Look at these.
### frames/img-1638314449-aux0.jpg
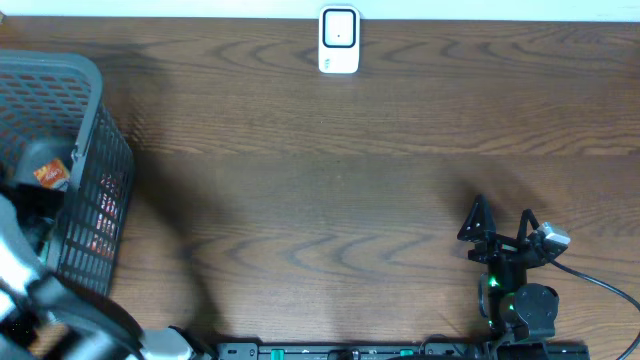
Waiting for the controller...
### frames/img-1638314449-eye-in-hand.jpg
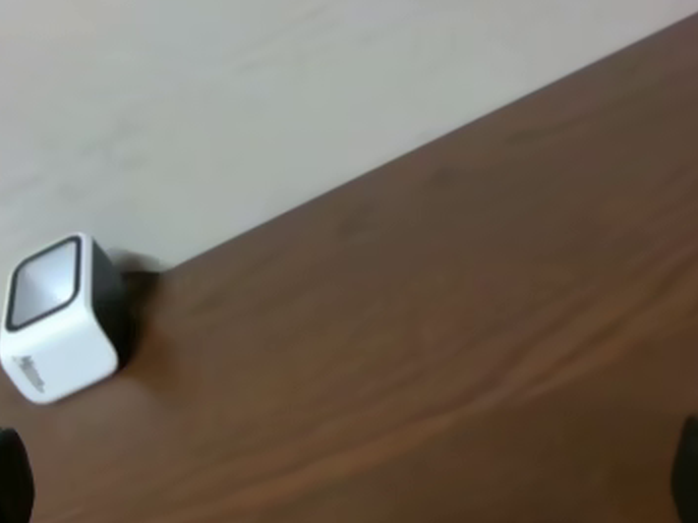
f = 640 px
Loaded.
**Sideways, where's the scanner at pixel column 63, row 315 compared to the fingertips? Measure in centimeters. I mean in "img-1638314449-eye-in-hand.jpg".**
left by 21.6 cm

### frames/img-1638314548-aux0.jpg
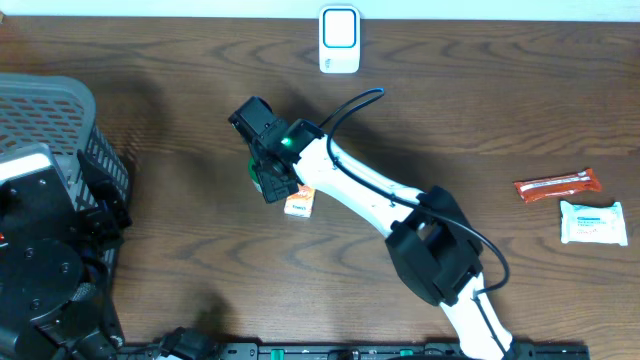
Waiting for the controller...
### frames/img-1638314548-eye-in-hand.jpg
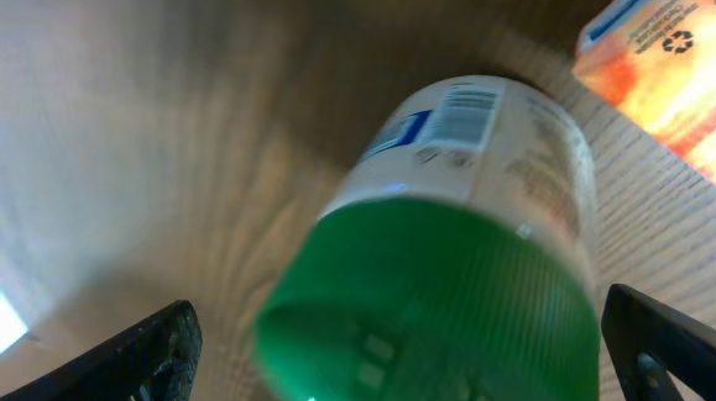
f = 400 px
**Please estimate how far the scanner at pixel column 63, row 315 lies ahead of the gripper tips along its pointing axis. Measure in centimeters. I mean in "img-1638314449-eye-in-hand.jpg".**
~34.8 cm

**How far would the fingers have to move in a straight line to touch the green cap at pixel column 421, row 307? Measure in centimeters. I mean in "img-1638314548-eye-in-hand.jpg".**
~3.6 cm

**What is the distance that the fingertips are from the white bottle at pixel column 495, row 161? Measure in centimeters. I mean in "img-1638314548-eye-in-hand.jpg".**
~4.6 cm

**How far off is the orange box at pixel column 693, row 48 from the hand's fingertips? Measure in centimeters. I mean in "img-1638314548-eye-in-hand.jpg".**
~8.7 cm

